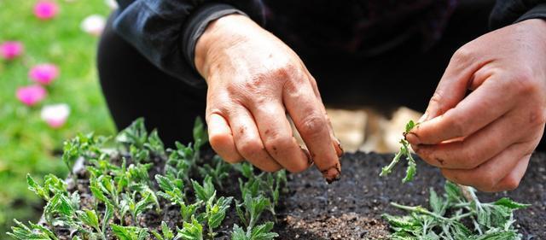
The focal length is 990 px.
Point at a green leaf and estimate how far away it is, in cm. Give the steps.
Pixel: (510, 203)
Edge pixels: (495, 201), (529, 206)
Apparent size = √((529 − 495)² + (206 − 201)²) = 34 px
Actual size ≈ 2.8 cm
Distance from the camera = focal length × actual size / apparent size = 990 × 2.8 / 34 = 81.5 cm
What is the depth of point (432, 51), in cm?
110.0
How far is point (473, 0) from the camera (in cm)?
108.8
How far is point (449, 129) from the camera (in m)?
0.730
